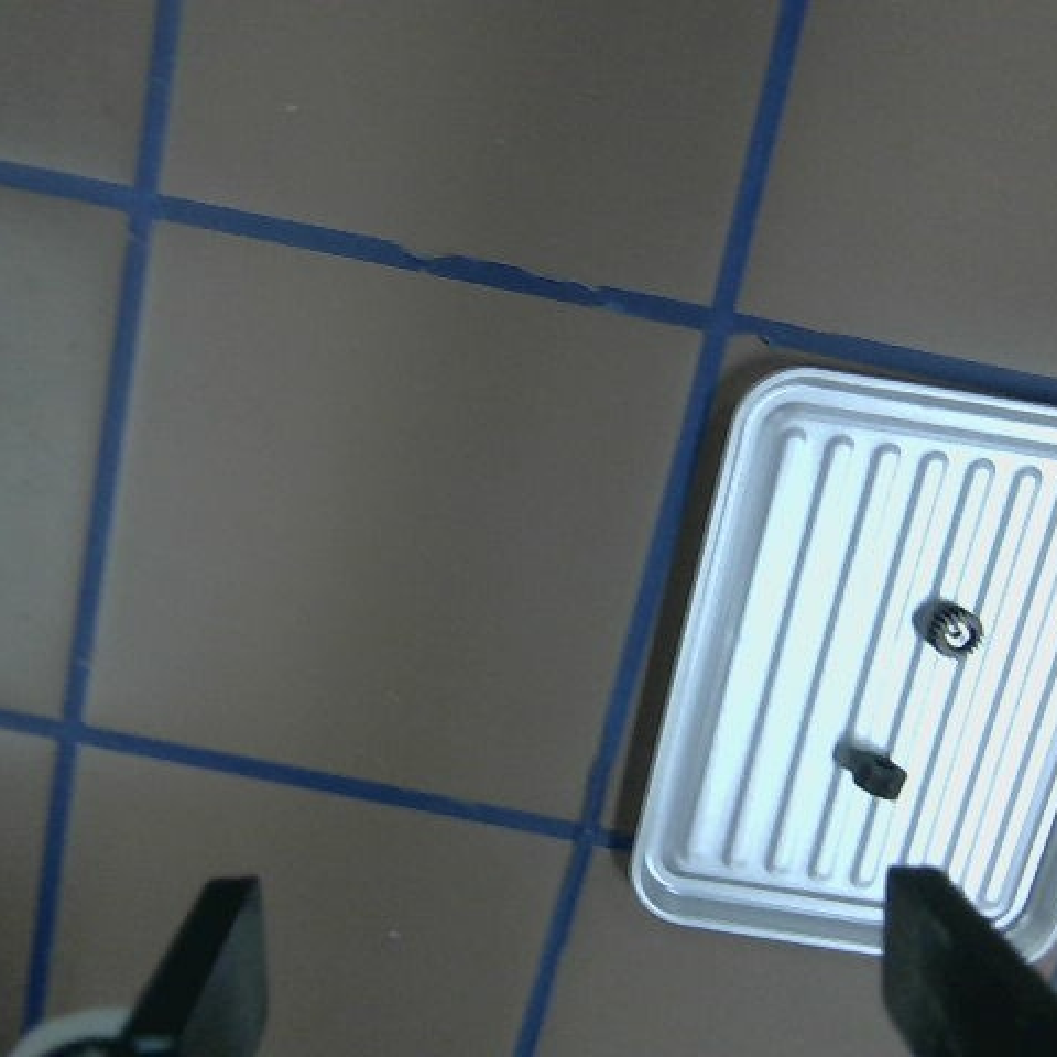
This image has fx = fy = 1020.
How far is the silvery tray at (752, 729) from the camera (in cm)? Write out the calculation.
Physical span: about 26.0 cm
Opposite edges: (856, 951), (983, 398)
Span in pixels = sqrt((983 - 856)^2 + (951 - 398)^2) = 567 px
Depth = focal length * physical span / span in pixels = 1020 * 26.0 / 567 = 46.8 cm
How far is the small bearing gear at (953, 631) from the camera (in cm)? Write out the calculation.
Physical span: about 2.3 cm
Opposite edges: (928, 619), (978, 643)
Span in pixels = sqrt((978 - 928)^2 + (643 - 619)^2) = 55 px
Depth = focal length * physical span / span in pixels = 1020 * 2.3 / 55 = 42.7 cm
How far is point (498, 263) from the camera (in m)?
0.418
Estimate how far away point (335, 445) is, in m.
0.437
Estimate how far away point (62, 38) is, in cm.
40.3
